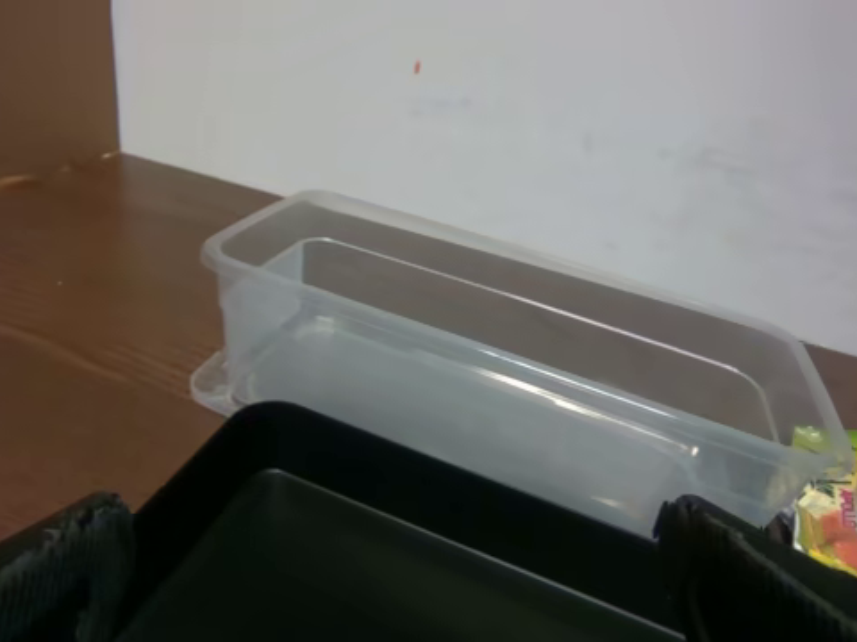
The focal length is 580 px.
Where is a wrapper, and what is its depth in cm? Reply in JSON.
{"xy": [840, 516], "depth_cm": 33.3}
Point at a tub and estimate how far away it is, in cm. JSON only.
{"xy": [516, 375], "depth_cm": 26.2}
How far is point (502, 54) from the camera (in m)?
0.53
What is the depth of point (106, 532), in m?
0.09
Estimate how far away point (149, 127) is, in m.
0.68
